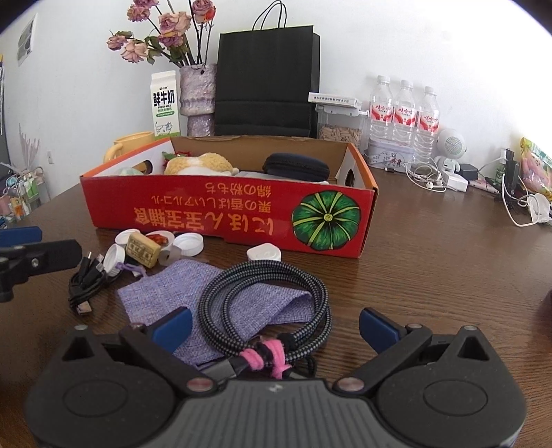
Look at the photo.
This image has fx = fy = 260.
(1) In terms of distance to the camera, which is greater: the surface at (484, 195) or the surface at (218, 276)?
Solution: the surface at (484, 195)
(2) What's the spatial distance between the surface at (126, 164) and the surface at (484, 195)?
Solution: 736 mm
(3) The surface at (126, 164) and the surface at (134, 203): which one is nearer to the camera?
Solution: the surface at (134, 203)
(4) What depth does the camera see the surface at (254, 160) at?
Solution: 422 mm
